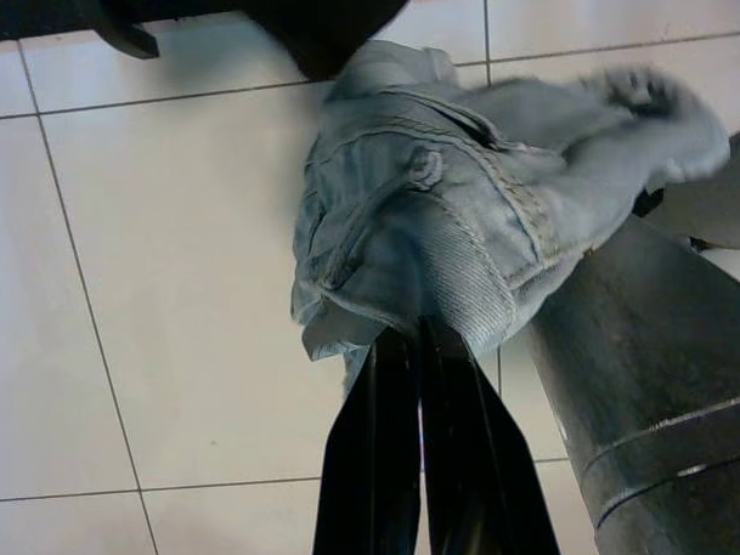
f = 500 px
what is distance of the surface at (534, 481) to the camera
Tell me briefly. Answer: Close to 70 mm.
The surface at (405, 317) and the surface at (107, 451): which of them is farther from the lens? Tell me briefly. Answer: I'd go with the surface at (107, 451).
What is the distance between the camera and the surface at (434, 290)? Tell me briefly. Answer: Around 121 mm.
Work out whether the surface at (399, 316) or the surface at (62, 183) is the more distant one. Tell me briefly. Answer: It would be the surface at (62, 183).
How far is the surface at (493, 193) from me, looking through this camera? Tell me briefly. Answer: That's 140 mm.
